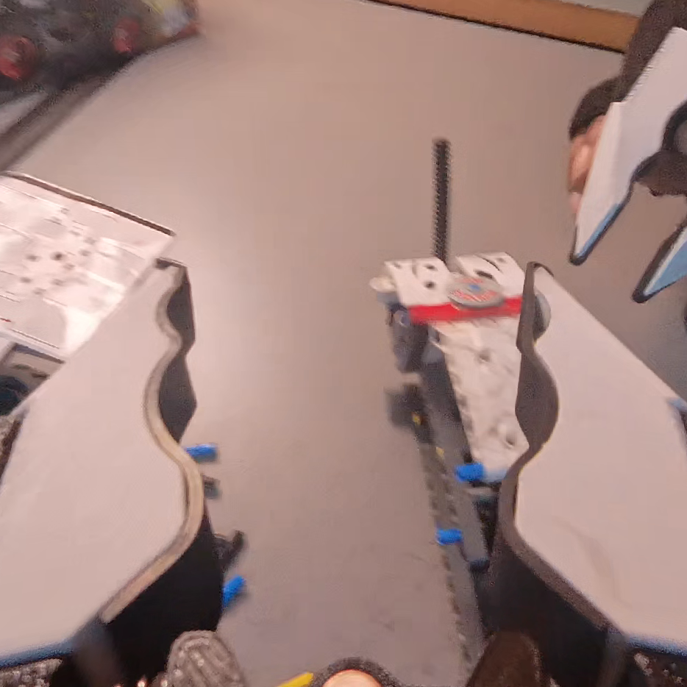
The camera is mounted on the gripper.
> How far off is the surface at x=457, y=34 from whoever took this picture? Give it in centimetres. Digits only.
54.5
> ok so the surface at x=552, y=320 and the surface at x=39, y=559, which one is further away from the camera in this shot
surface at x=552, y=320
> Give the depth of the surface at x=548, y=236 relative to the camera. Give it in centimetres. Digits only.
37.8
